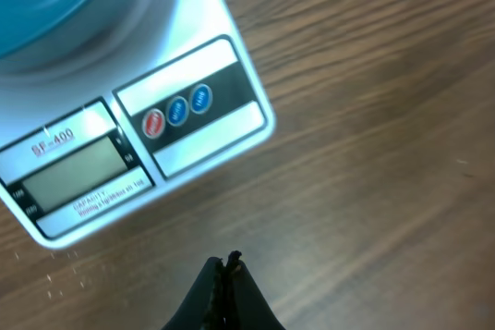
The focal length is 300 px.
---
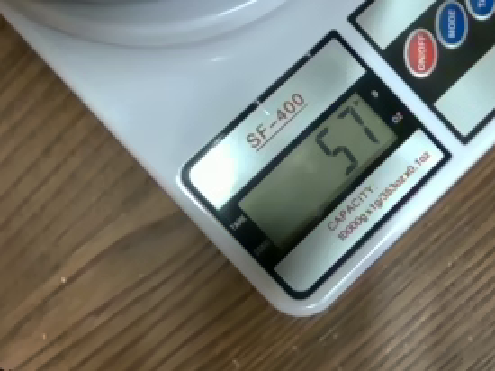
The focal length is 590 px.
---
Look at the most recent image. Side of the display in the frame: right.
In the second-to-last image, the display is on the left.
